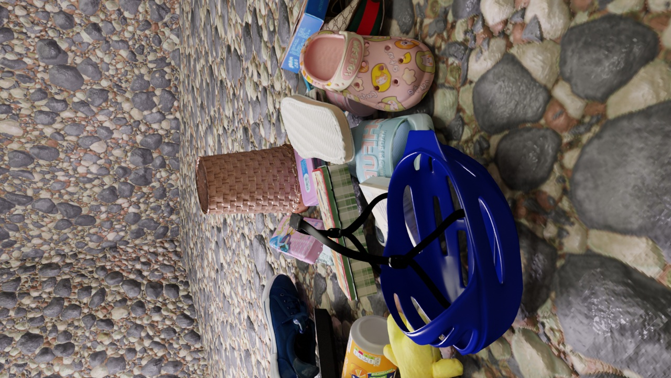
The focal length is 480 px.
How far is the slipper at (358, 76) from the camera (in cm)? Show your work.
Opposite edges: (299, 64), (434, 79)
Real size parallel to the image plane ≈ 17.2 cm
Size in the image = √((434 − 299)² + (79 − 64)²) = 136 px
Depth = focal length × real size ÷ size in the image = 480 × 17.2 ÷ 136 = 60.7 cm
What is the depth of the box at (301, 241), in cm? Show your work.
Opposite edges: (272, 247), (328, 248)
Real size parallel to the image plane ≈ 11.7 cm
Size in the image = √((328 − 272)² + (248 − 247)²) = 56 px
Depth = focal length × real size ÷ size in the image = 480 × 11.7 ÷ 56 = 100.3 cm
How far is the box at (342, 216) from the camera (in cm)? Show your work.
Opposite edges: (327, 165), (360, 298)
Real size parallel to the image plane ≈ 21.3 cm
Size in the image = √((360 − 327)² + (298 − 165)²) = 137 px
Depth = focal length × real size ÷ size in the image = 480 × 21.3 ÷ 137 = 74.6 cm
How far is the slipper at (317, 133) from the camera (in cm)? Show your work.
Opposite edges: (285, 129), (350, 129)
Real size parallel to the image plane ≈ 10.0 cm
Size in the image = 350 − 285 = 65 px
Depth = focal length × real size ÷ size in the image = 480 × 10.0 ÷ 65 = 73.8 cm
